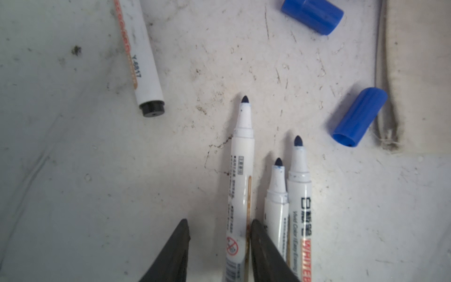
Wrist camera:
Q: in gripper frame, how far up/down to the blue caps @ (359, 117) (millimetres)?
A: up 57 mm
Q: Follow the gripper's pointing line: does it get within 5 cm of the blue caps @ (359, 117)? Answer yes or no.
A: no
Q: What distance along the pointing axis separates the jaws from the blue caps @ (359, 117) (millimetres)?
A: roughly 26 mm
